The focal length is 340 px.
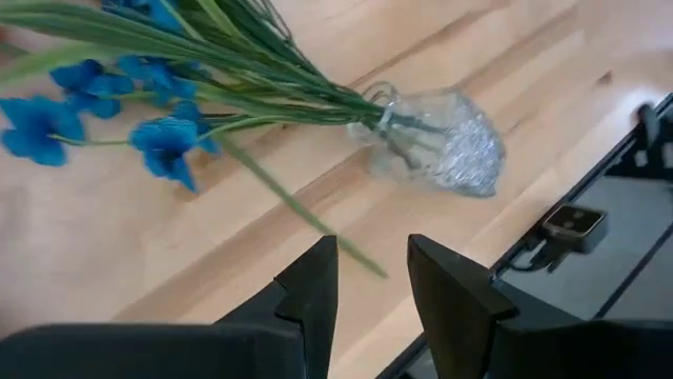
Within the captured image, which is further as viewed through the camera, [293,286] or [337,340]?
[337,340]

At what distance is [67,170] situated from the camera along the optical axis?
19.7cm

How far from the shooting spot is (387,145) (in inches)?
9.23

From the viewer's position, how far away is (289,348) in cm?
5.0

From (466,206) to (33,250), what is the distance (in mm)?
330

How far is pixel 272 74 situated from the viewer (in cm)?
20.5

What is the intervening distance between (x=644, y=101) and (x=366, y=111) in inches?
17.12

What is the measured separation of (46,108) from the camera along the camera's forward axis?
184 millimetres

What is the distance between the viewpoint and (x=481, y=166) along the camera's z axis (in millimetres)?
248

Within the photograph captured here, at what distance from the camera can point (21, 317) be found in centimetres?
19.8

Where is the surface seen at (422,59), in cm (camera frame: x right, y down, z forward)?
(7.0, -11.3, 28.8)

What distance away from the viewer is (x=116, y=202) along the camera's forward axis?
0.688 feet

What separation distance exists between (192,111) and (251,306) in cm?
17.0

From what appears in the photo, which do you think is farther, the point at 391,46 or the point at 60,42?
the point at 391,46

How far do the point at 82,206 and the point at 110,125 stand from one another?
0.052 m

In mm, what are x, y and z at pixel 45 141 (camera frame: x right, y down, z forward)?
(-163, -29, 187)

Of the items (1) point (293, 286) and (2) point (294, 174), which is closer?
(1) point (293, 286)
